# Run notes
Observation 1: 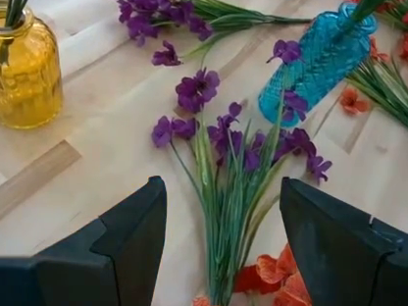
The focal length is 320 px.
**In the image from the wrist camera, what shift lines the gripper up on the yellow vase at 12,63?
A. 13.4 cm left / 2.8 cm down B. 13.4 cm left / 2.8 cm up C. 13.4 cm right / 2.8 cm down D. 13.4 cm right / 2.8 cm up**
B.

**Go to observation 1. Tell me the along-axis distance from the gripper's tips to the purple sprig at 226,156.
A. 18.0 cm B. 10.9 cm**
A.

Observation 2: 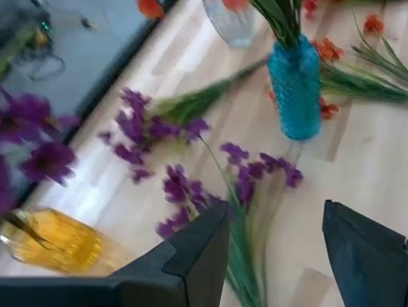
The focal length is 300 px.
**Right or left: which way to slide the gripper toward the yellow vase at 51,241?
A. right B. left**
B.

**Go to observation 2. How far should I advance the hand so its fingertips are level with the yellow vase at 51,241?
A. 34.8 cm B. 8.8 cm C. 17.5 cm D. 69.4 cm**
C.

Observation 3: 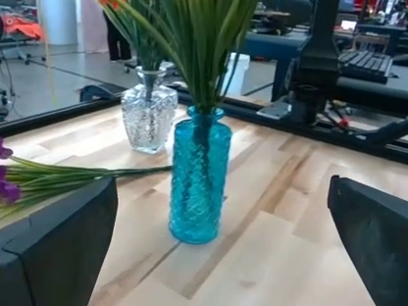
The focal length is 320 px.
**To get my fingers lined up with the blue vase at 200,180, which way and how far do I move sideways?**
0.7 cm left.

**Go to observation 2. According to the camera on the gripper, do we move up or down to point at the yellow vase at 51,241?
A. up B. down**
B.

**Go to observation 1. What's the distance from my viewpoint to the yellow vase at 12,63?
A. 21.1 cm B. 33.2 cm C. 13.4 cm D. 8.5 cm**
A.

